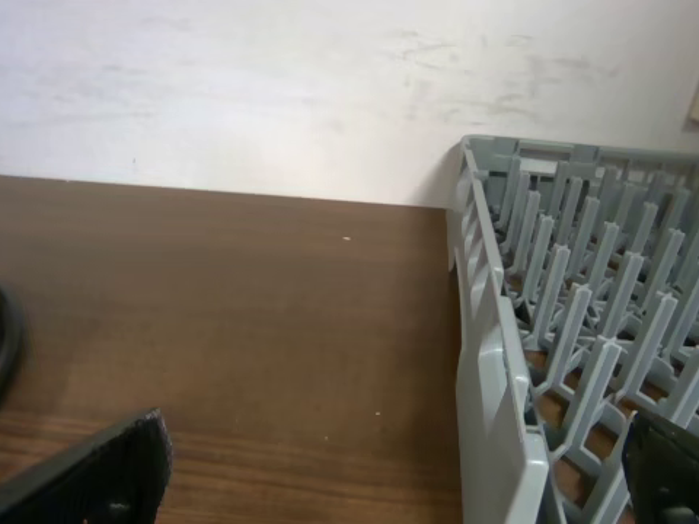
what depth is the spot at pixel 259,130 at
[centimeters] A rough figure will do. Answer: I'd estimate 58 cm.
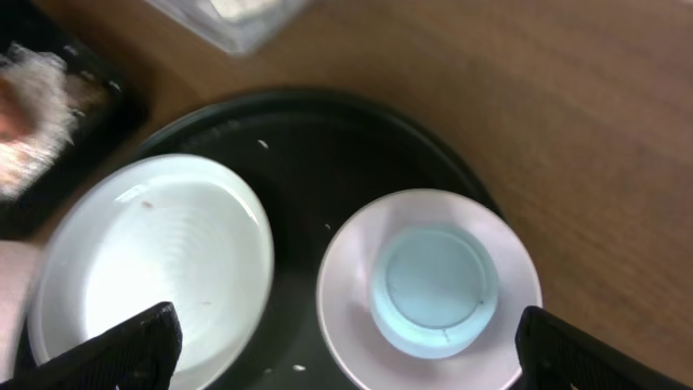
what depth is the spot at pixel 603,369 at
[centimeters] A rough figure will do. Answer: I'd estimate 6 cm.
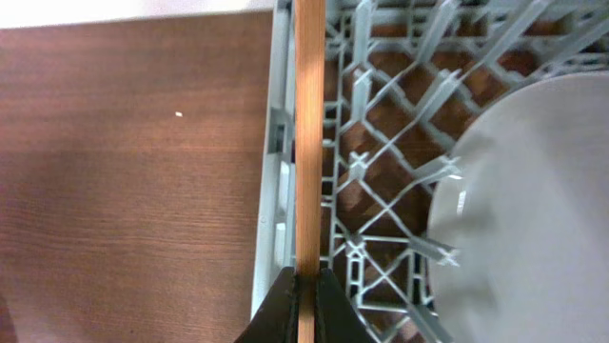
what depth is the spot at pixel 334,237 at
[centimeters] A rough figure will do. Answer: I'd estimate 27 cm.
